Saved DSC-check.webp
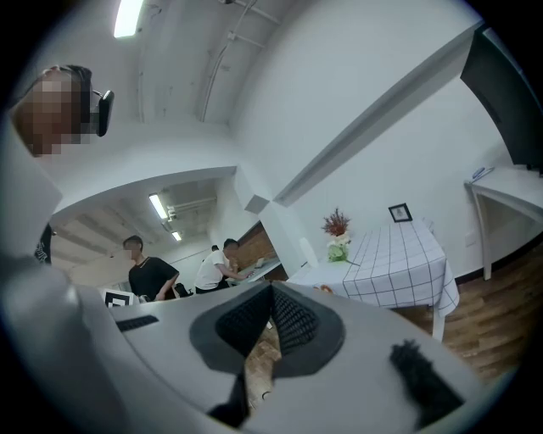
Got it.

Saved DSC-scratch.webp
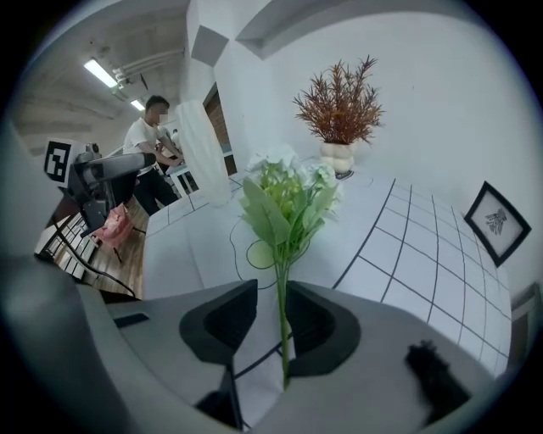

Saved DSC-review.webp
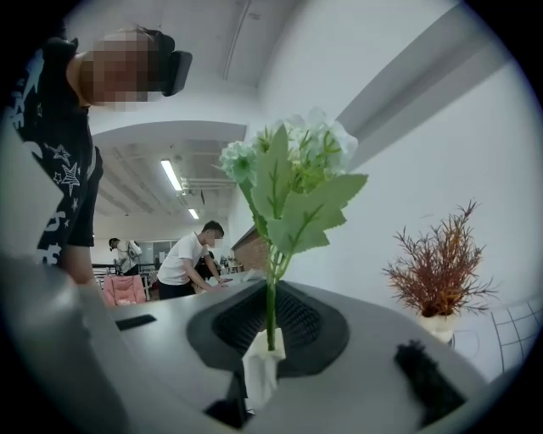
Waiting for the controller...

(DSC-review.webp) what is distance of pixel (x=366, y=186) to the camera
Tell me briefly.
47.9 centimeters.
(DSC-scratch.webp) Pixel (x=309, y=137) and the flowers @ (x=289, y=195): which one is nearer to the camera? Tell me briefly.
Closer: the flowers @ (x=289, y=195)
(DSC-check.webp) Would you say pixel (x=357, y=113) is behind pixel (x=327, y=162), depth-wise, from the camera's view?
No.
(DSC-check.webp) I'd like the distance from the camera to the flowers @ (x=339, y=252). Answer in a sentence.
The camera is 66.2 centimeters from the flowers @ (x=339, y=252).
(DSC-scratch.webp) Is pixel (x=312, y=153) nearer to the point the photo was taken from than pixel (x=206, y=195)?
No.
